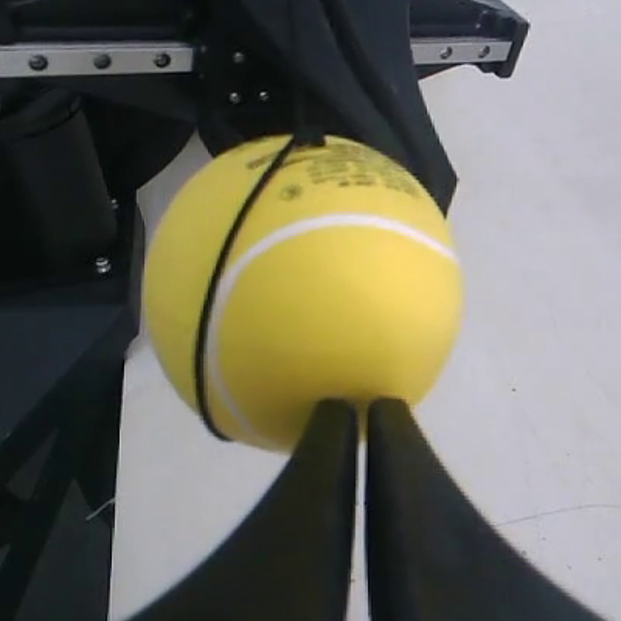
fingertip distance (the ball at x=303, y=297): 2.6 centimetres
